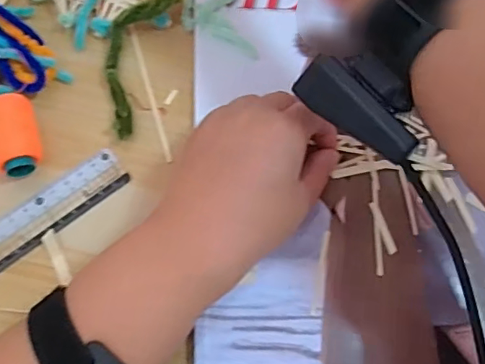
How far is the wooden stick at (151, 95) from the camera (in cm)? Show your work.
Edges: (131, 28), (170, 162)
Actual size ~ 9.9 cm
Size in pixels = sqrt((170 - 131)**2 + (162 - 28)**2) = 140 px
Focal length ~ 530 px
Depth = focal length * actual size / size in pixels = 530 * 9.9 / 140 = 37.5 cm
